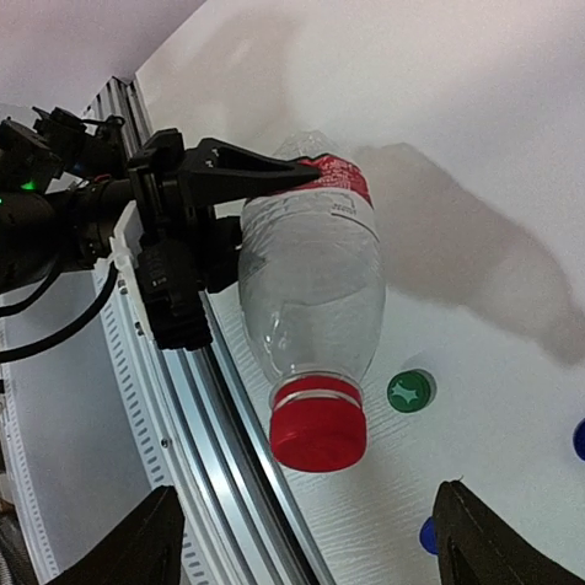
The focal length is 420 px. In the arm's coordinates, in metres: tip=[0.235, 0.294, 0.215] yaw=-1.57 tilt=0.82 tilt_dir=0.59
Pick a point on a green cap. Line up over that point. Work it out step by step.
Green cap: at (412, 390)
Where the gripper would land: (460, 423)
Error right in the image ≈ -0.030 m
Error up in the image ≈ 0.025 m
Image right, in the arm's axes = (cos(yaw), sin(yaw)) = (cos(-1.57), sin(-1.57)) = (0.001, -1.000)
Image up, in the arm's axes = (-sin(yaw), cos(yaw)) = (1.000, 0.001)
Move = error right × image right + error up × image up = -0.030 × (0.001, -1.000) + 0.025 × (1.000, 0.001) = (0.025, 0.030) m
New position = tip + move = (0.235, 0.294) + (0.025, 0.030) = (0.260, 0.324) m
Distance to move = √(0.025² + 0.030²) = 0.039 m
Already lined up (within 0.02 m)? 0.039 ≥ 0.02, so no
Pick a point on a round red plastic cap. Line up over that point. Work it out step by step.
Round red plastic cap: at (318, 433)
Where the gripper would land: (460, 423)
Error right in the image ≈ -0.009 m
Error up in the image ≈ 0.016 m (measured parallel to the ground, though from here the point appears below the landing spot)
Image right, in the arm's axes = (cos(yaw), sin(yaw)) = (cos(-1.57), sin(-1.57)) = (0.001, -1.000)
Image up, in the arm's axes = (-sin(yaw), cos(yaw)) = (1.000, 0.001)
Move = error right × image right + error up × image up = -0.009 × (0.001, -1.000) + 0.016 × (1.000, 0.001) = (0.016, 0.009) m
New position = tip + move = (0.235, 0.294) + (0.016, 0.009) = (0.251, 0.303) m
Distance to move = √(0.016² + 0.009²) = 0.018 m
Already lined up (within 0.02 m)? 0.018 < 0.02, so yes
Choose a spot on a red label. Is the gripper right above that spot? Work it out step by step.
Red label: at (338, 172)
Where the gripper would land: (460, 423)
Error right in the image ≈ -0.033 m
Error up in the image ≈ 0.142 m
Image right, in the arm's axes = (cos(yaw), sin(yaw)) = (cos(-1.57), sin(-1.57)) = (0.001, -1.000)
Image up, in the arm's axes = (-sin(yaw), cos(yaw)) = (1.000, 0.001)
Move = error right × image right + error up × image up = -0.033 × (0.001, -1.000) + 0.142 × (1.000, 0.001) = (0.142, 0.033) m
New position = tip + move = (0.235, 0.294) + (0.142, 0.033) = (0.377, 0.327) m
Distance to move = √(0.142² + 0.033²) = 0.146 m
Lined up (within 0.02 m)? 0.146 ≥ 0.02, so no
